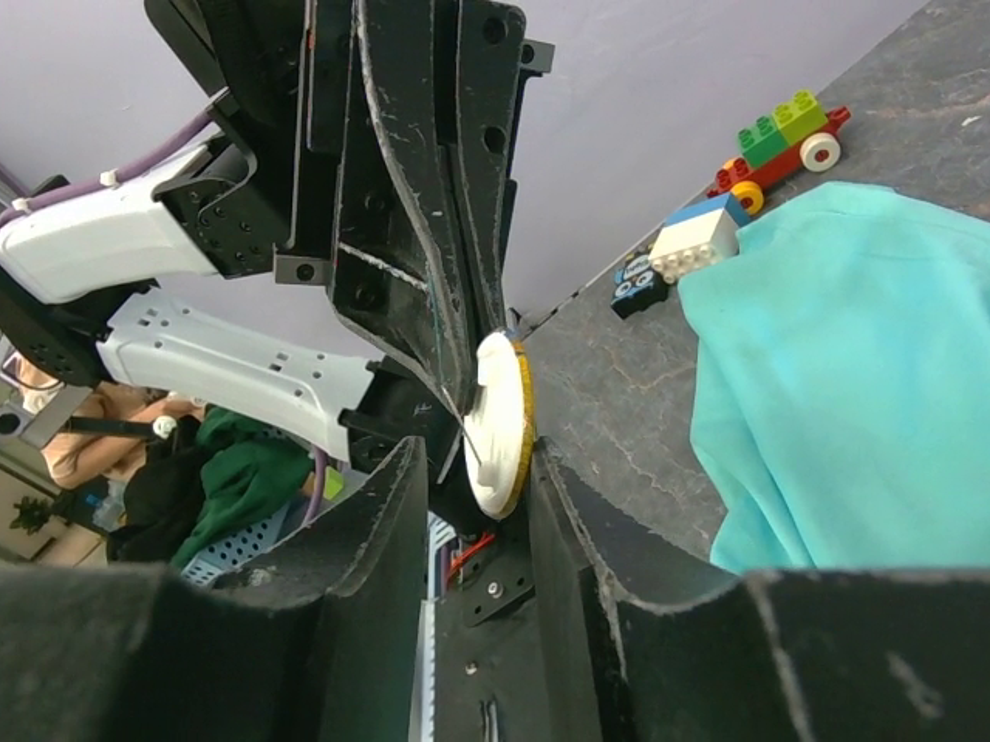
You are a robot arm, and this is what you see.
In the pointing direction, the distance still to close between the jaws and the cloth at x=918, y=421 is 101 mm.
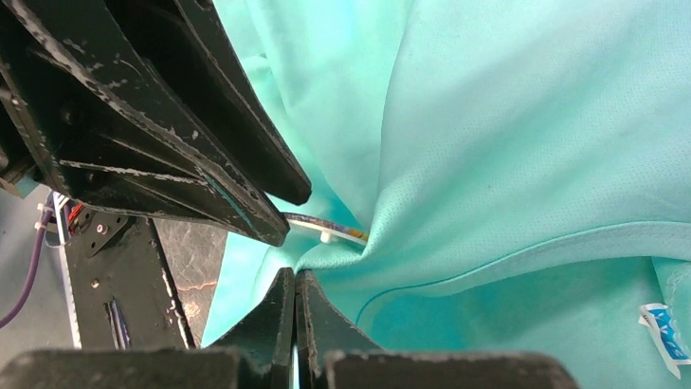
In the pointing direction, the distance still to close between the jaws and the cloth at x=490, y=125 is 65 mm.
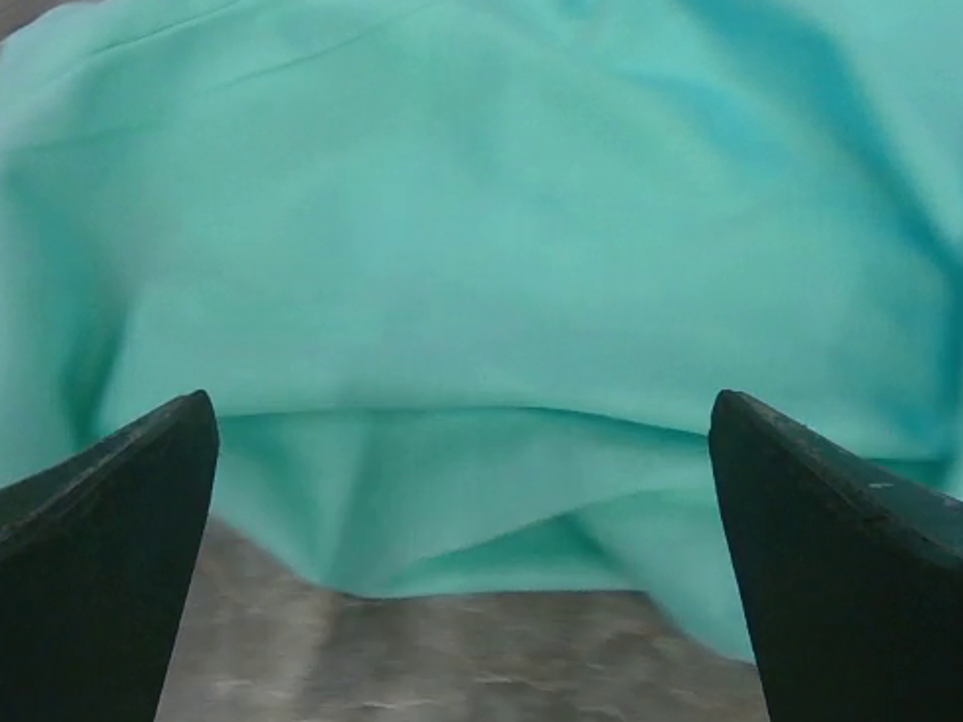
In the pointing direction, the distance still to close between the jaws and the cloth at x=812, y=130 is 132 mm.
